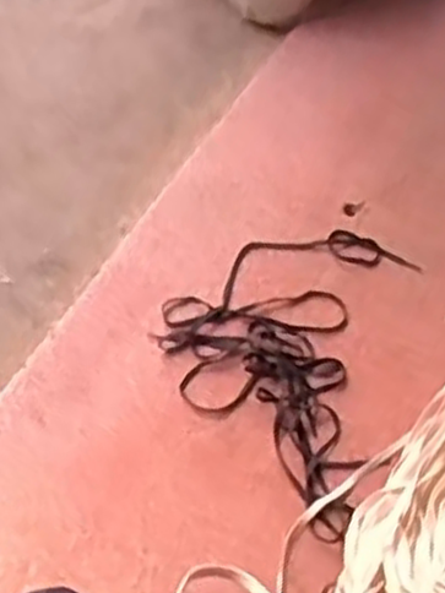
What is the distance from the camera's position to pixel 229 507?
3.151 feet

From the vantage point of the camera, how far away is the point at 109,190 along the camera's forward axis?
3.946 ft

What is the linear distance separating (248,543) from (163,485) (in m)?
0.106

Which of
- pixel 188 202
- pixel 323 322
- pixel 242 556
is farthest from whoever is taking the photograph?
pixel 188 202

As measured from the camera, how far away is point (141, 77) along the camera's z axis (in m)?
1.320

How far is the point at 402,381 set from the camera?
102.0 centimetres

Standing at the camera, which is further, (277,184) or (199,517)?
(277,184)

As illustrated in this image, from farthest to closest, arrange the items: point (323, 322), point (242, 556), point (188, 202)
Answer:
1. point (188, 202)
2. point (323, 322)
3. point (242, 556)

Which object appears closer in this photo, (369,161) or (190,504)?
(190,504)

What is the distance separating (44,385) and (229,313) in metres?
0.227

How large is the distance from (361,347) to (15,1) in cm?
81.0

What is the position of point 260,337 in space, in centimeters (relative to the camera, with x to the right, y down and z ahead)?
(4.3, 4.7, 104.8)

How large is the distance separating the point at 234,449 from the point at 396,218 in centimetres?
36.5

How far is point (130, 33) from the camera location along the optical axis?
138.0cm

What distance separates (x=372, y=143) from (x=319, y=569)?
577mm

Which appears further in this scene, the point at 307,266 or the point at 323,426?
the point at 307,266

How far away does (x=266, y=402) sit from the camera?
1003 millimetres

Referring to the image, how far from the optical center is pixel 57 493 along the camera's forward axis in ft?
3.110

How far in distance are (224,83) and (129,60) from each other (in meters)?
0.161

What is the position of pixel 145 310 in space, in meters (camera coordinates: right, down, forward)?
(-0.090, 0.016, 1.072)

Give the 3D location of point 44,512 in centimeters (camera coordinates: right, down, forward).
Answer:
(-18.0, 22.0, 93.5)

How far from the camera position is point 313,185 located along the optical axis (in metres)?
1.175

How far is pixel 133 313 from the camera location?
107.0 centimetres
